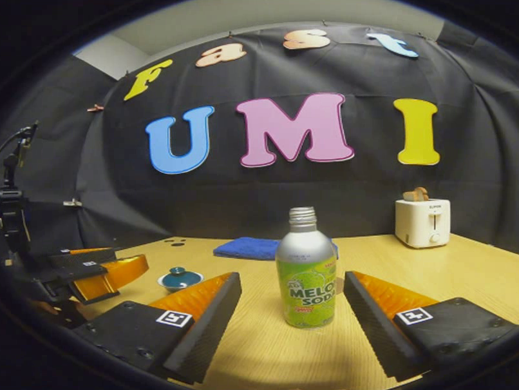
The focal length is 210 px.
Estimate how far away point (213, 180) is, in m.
0.756
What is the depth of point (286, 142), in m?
0.684
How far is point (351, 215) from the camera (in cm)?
70.8
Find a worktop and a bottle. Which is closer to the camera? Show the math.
Worktop: at (456, 273), depth: about 30.5 cm
Bottle: at (306, 273), depth: about 20.0 cm
Depths: 20.0 < 30.5
Closer: bottle
